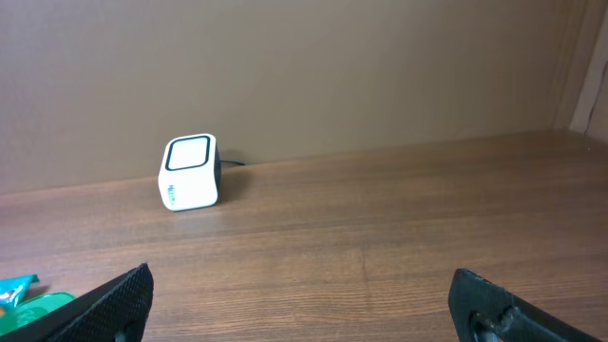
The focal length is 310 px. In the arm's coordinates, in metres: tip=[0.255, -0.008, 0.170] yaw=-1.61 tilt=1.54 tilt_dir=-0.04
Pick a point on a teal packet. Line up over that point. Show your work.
Teal packet: pixel (17, 285)
Where the gripper would land: below the picture
Gap right in the picture ≈ -0.354 m
Gap up in the picture ≈ 0.191 m
Picture right, in the arm's axes = (cos(yaw), sin(yaw)) = (cos(-1.61), sin(-1.61)) = (-0.039, -0.999)
Picture up, in the arm's axes = (-sin(yaw), cos(yaw)) = (0.999, -0.039)
Move = gap right × picture right + gap up × picture up = -0.354 × (-0.039, -0.999) + 0.191 × (0.999, -0.039) = (0.205, 0.346) m
New position = tip + move = (0.255, -0.008) + (0.205, 0.346) = (0.460, 0.338) m
Distance to move = √(0.205² + 0.346²) = 0.402 m
Already lined up (within 0.02 m)? 0.402 ≥ 0.02, so no
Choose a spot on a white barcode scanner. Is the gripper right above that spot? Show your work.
White barcode scanner: pixel (191, 167)
Where the gripper would land: below the picture
Gap right in the picture ≈ -0.192 m
Gap up in the picture ≈ 0.375 m
Picture right, in the arm's axes = (cos(yaw), sin(yaw)) = (cos(-1.61), sin(-1.61)) = (-0.039, -0.999)
Picture up, in the arm's axes = (-sin(yaw), cos(yaw)) = (0.999, -0.039)
Move = gap right × picture right + gap up × picture up = -0.192 × (-0.039, -0.999) + 0.375 × (0.999, -0.039) = (0.382, 0.177) m
New position = tip + move = (0.255, -0.008) + (0.382, 0.177) = (0.637, 0.169) m
Distance to move = √(0.382² + 0.177²) = 0.421 m
Lined up (within 0.02 m)? 0.421 ≥ 0.02, so no
